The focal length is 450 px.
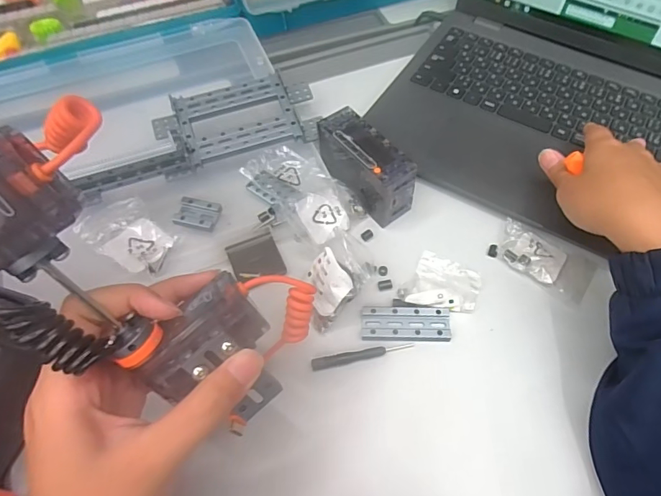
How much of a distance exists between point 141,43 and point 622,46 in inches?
19.31

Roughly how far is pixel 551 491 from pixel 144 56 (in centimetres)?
51.4

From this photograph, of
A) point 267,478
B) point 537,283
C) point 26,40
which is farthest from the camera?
point 26,40

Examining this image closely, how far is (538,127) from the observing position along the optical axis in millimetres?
402

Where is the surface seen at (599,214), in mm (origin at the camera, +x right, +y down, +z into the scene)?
(170, -21, 267)

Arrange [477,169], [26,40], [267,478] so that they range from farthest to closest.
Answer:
1. [26,40]
2. [477,169]
3. [267,478]

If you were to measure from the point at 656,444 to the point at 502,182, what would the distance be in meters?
0.227

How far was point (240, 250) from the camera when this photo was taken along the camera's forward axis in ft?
1.198

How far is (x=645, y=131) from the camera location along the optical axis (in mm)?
388

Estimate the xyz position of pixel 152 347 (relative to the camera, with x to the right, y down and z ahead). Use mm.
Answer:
(-82, 46, 217)

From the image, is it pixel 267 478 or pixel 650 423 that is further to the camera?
pixel 267 478

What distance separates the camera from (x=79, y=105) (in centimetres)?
19.6

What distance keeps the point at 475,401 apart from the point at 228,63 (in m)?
0.399

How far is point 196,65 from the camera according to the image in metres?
0.479

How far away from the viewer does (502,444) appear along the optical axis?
0.280 m

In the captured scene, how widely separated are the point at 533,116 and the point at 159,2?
40.5 centimetres

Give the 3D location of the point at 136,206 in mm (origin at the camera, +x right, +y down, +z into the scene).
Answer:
(-154, -34, 374)

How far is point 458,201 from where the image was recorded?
1.236 ft

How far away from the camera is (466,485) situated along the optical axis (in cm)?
26.9

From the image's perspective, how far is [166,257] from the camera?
14.04 inches

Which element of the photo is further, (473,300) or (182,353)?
(473,300)

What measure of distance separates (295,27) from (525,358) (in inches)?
16.70

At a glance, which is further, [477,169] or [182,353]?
[477,169]
